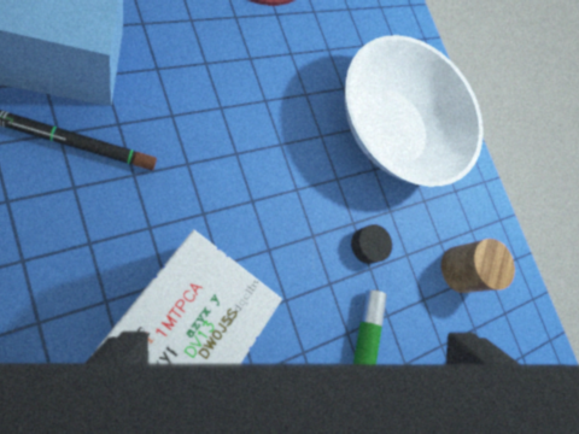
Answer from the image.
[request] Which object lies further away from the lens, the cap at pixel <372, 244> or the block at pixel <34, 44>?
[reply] the cap
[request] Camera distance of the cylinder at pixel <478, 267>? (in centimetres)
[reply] 29.0 cm
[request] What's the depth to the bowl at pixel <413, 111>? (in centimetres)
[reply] 34.1 cm
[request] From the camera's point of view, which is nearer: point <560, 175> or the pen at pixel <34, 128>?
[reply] the pen at pixel <34, 128>
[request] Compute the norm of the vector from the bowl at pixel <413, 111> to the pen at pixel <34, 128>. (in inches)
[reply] 10.7 in
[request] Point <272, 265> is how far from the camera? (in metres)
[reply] 0.267 m
